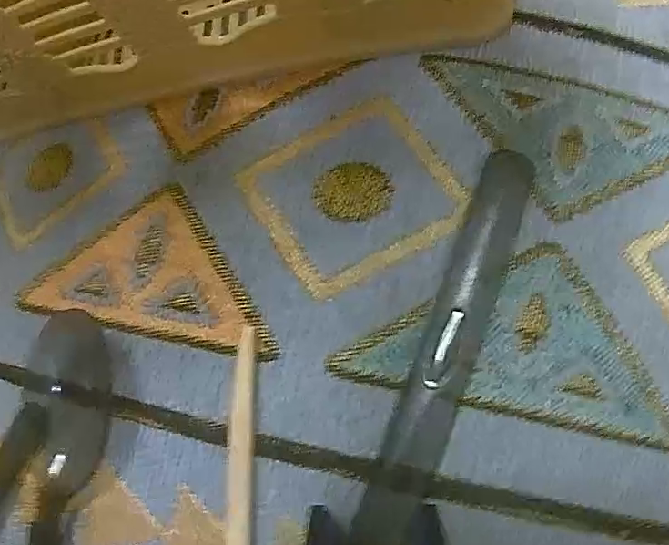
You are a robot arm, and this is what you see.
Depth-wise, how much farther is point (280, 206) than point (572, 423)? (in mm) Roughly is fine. roughly 28 millimeters
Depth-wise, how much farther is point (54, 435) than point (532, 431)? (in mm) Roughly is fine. roughly 21 millimeters
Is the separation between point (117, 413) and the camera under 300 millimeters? yes
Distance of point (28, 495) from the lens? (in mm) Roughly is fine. roughly 142 millimeters
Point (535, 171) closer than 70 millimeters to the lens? no
